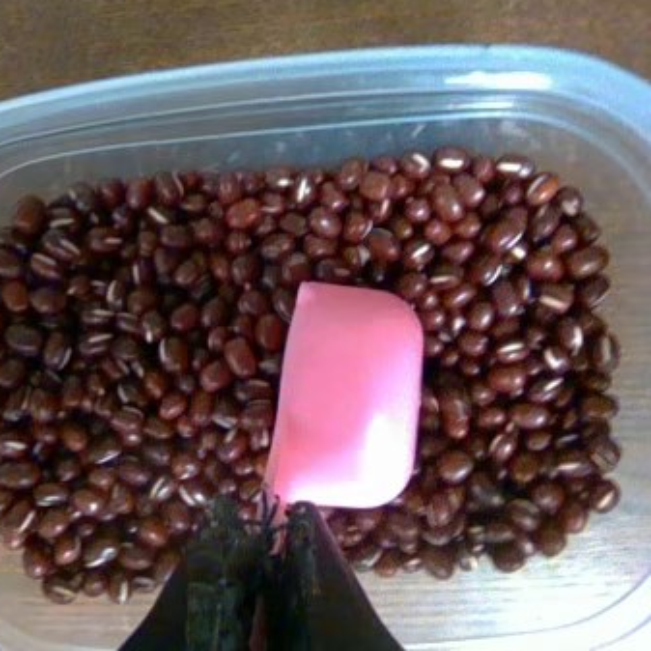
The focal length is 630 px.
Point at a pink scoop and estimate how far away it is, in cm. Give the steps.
Location: (350, 381)
Endpoints: (333, 505), (366, 290)
Size in pixels = √((366 - 333)² + (505 - 290)²) = 218 px
Physical size ≈ 4.0 cm
Depth = focal length × physical size / size in pixels = 630 × 4.0 / 218 = 11.6 cm
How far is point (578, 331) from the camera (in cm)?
13.2
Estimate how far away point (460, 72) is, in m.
0.108
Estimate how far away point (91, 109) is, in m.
0.113
